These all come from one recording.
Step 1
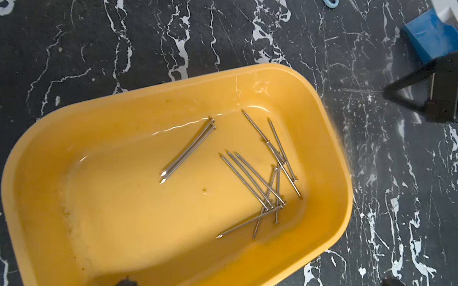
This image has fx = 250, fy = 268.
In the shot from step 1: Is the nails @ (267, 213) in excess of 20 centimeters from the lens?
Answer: yes
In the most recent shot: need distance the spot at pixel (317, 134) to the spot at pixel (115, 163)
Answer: 19.0 centimeters
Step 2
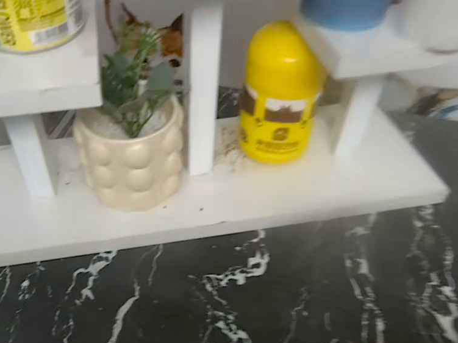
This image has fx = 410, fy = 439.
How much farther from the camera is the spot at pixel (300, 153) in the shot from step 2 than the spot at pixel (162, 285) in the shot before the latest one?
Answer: 20.9 centimeters
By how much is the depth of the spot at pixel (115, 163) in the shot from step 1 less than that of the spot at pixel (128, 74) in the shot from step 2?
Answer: 12.2 centimeters
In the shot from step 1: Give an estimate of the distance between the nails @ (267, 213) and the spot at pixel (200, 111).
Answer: 11.8 centimeters
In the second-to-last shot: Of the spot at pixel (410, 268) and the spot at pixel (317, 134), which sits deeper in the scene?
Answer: the spot at pixel (410, 268)
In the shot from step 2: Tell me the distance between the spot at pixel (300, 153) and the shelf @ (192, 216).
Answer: 13.0 centimeters
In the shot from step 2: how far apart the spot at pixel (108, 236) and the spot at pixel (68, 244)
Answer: 3.6 centimeters
